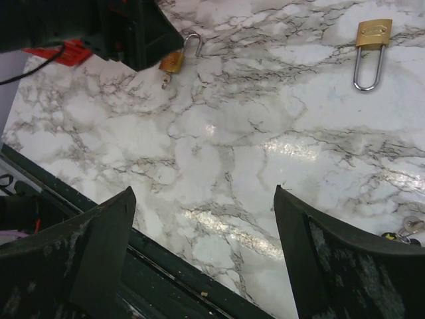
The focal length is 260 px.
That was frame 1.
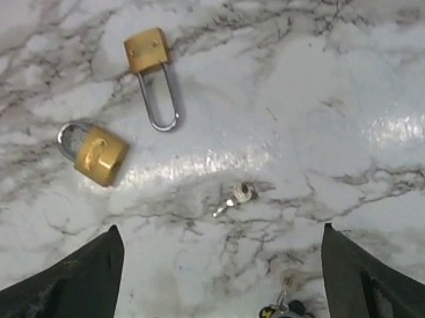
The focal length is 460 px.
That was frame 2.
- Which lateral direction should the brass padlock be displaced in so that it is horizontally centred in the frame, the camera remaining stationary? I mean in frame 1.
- left
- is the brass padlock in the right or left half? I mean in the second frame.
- left
